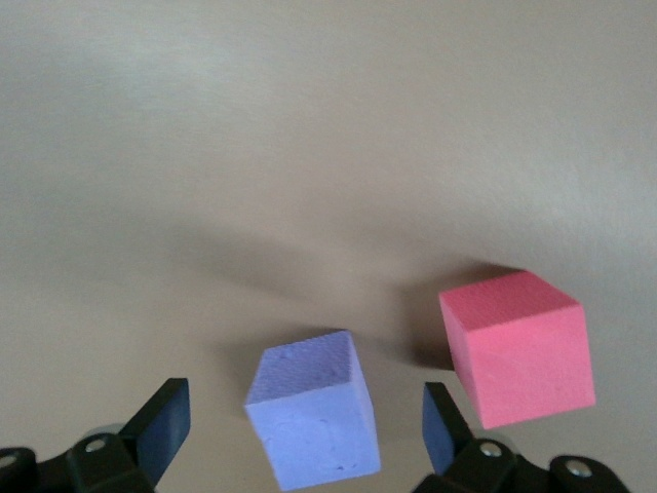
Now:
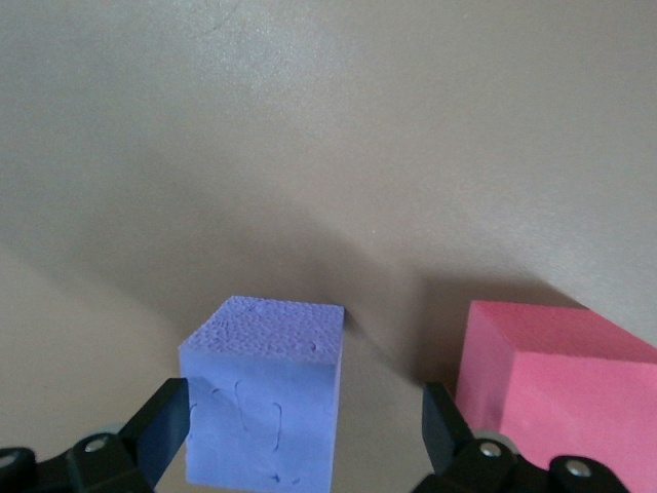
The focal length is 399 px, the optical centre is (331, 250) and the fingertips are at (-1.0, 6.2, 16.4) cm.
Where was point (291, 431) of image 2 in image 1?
[339, 434]
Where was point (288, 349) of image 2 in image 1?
[318, 381]
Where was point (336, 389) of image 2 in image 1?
[358, 395]
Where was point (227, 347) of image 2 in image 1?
[277, 394]
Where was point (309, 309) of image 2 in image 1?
[324, 341]
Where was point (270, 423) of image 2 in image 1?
[323, 434]
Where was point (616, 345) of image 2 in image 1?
[537, 302]
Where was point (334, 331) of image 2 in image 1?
[345, 354]
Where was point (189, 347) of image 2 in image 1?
[251, 403]
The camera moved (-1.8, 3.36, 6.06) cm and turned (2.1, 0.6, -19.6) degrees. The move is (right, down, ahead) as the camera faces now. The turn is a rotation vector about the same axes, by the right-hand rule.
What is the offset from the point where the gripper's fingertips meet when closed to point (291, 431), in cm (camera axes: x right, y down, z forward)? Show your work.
In image 1: (339, 434)
Lens distortion: small
Corrected for the turn = (339, 434) rotated by (-2.1, -0.6, 19.6) degrees = (269, 443)
Parallax in x = 269 - 291 = -22 px
Pixels from centre = 269 - 331 = -62 px
Depth = (focal length × move right - pixels from centre × move ahead) / parallax = (399 × (-1.8) - (-62) × 6.06) / (-22) = (-718.2 - (-375.72)) / (-22) = -342.48 / (-22) = 15.6 cm
Right of the camera = (x - centre x) × depth / focal length = (291 - 331) × 15.6 / 399 = -1.6 cm
Down from the camera = (y - centre y) × depth / focal length = (431 - 250) × 15.6 / 399 = 7.1 cm
From the fingertips = (right, down, depth) - fingertips = (-1.6, 7.1, 15.6) - (-1.0, 6.2, 16.4) = (-0.6, 0.9, -0.8) cm
Is that point where the fingertips would close? yes
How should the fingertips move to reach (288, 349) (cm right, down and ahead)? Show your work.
In image 1: (318, 381)
Lens distortion: small
Corrected for the turn = (318, 381) rotated by (-2.1, -0.6, 19.6) degrees = (267, 384)
Parallax in y = 384 - 349 = 35 px
Pixels from centre = 384 - 250 = 134 px
Depth = (focal length × move down - pixels from centre × move ahead) / parallax = (399 × 3.36 - 134 × 6.06) / 35 = (1340.64 - 812.04) / 35 = 528.6 / 35 = 15.1 cm
Right of the camera = (x - centre x) × depth / focal length = (288 - 331) × 15.1 / 399 = -1.6 cm
Down from the camera = (y - centre y) × depth / focal length = (349 - 250) × 15.1 / 399 = 3.7 cm
From the fingertips = (right, down, depth) - fingertips = (-1.6, 3.7, 15.1) - (-1.0, 6.2, 16.4) = (-0.6, -2.5, -1.3) cm
Is that point where the fingertips would close? no
